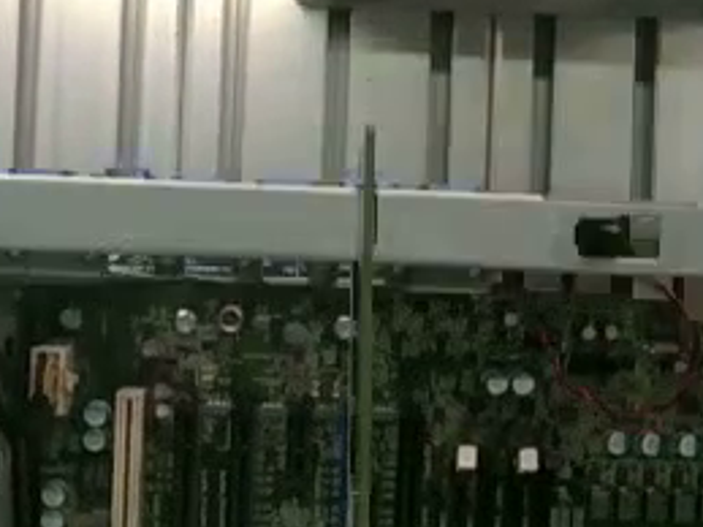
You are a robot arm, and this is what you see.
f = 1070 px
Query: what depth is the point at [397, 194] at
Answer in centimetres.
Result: around 24.6 centimetres
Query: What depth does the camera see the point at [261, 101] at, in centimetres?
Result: around 41.4 centimetres
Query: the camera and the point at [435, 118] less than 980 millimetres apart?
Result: yep
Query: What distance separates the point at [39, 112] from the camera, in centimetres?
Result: around 40.8 centimetres
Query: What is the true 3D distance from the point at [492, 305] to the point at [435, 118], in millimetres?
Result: around 77 millimetres
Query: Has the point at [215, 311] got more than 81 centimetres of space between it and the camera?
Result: nope
